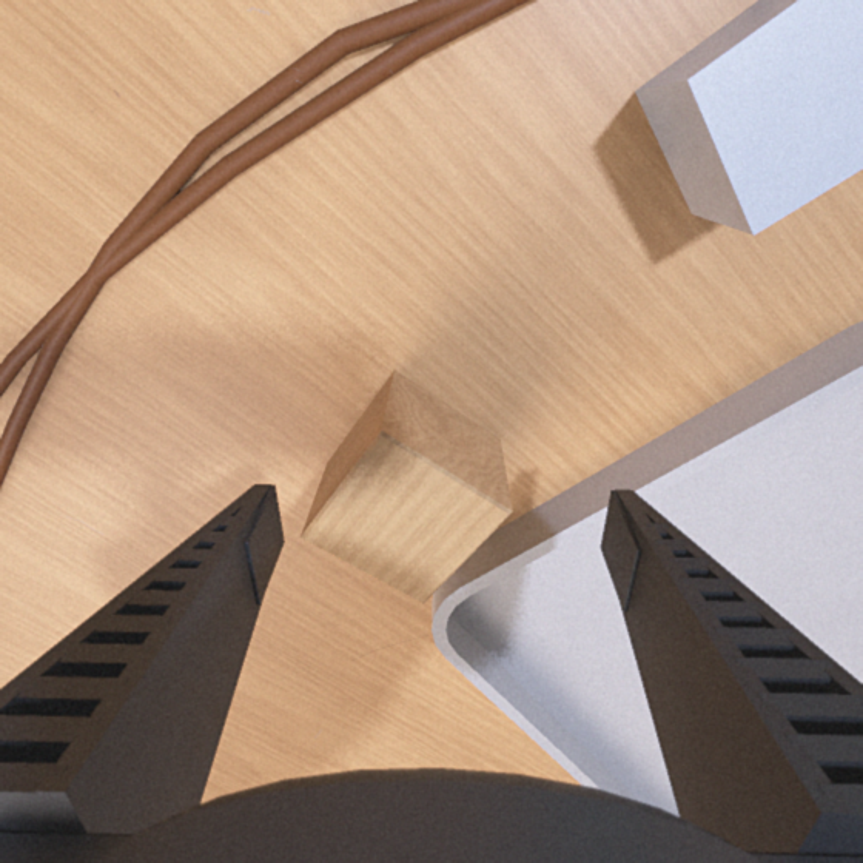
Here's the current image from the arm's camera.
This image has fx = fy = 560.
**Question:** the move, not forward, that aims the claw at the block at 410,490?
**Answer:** Left 7 millimeters / up 2 millimeters.

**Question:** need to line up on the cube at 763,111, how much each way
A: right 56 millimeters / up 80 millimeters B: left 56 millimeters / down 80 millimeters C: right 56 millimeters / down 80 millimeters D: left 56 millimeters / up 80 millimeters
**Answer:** A: right 56 millimeters / up 80 millimeters

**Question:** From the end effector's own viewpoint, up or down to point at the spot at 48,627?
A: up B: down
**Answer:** B: down

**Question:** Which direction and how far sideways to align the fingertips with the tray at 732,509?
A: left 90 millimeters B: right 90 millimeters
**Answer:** B: right 90 millimeters

